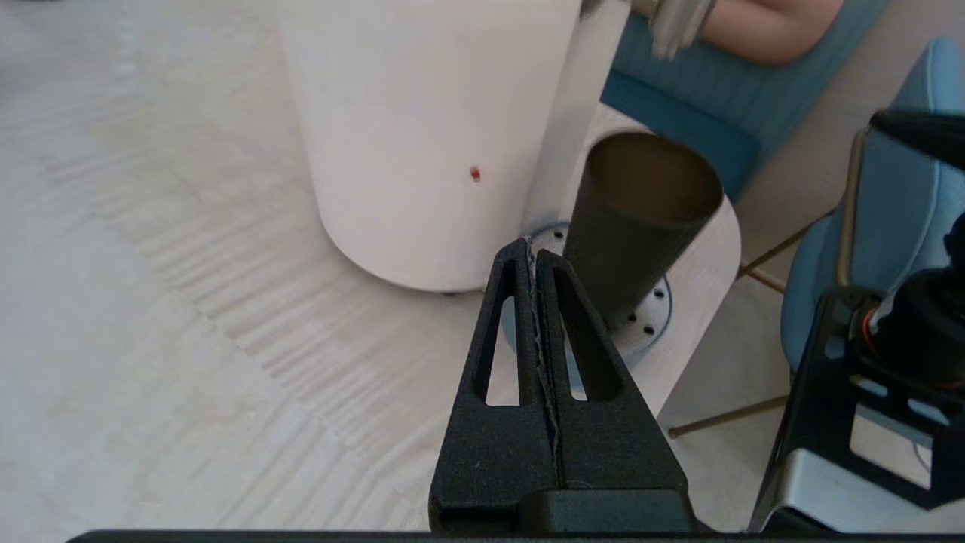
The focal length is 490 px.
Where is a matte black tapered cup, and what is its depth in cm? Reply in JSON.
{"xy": [651, 191], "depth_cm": 30.9}
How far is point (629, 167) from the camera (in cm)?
30.3
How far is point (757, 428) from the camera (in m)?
1.19
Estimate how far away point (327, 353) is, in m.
0.35
